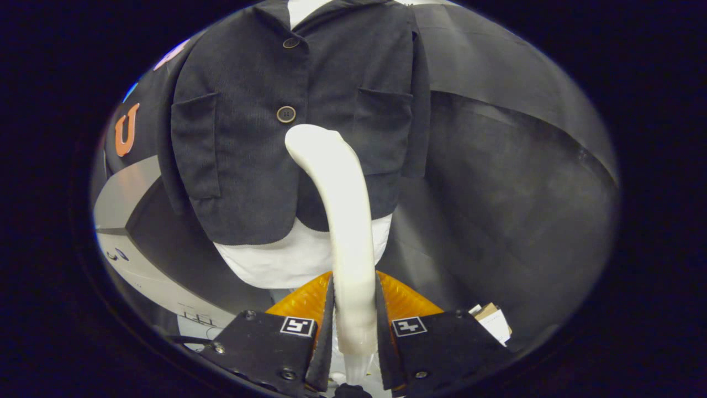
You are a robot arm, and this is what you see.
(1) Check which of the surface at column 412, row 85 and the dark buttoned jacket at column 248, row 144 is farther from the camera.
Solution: surface at column 412, row 85
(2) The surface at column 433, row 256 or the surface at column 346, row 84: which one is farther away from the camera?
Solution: surface at column 433, row 256
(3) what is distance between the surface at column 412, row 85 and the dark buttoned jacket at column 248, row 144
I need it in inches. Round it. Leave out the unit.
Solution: 9
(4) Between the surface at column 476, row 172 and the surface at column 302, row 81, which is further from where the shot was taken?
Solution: surface at column 476, row 172
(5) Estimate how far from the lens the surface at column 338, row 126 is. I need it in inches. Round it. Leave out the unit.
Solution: 7
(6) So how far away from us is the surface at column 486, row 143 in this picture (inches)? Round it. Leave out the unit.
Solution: 13
